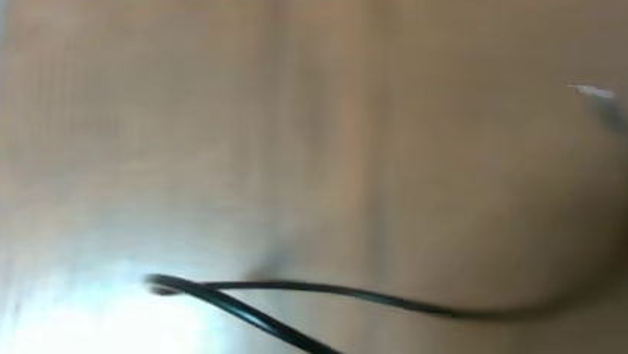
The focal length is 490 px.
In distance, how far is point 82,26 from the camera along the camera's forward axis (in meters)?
0.341

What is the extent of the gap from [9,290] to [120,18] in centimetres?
19.3

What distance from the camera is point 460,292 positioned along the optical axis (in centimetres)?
29.5

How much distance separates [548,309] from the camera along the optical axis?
292mm

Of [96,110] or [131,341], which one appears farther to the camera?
[96,110]

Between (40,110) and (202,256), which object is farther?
(40,110)

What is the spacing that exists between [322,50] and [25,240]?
22.8cm

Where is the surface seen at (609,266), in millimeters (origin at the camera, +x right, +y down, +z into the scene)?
(179, 55, 296)

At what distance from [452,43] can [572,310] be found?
18.3 cm

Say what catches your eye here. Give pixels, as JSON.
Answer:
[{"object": "black cable", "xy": [325, 289]}]

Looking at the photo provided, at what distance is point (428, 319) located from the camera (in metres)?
0.293

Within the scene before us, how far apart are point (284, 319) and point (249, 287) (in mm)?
29

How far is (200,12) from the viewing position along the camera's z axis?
339mm

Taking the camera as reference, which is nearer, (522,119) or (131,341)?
(131,341)

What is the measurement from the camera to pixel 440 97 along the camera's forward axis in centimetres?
32.1

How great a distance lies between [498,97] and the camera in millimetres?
320

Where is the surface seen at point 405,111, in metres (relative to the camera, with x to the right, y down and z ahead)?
(0.058, -0.041, 0.320)

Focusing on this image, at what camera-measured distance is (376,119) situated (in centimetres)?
31.9
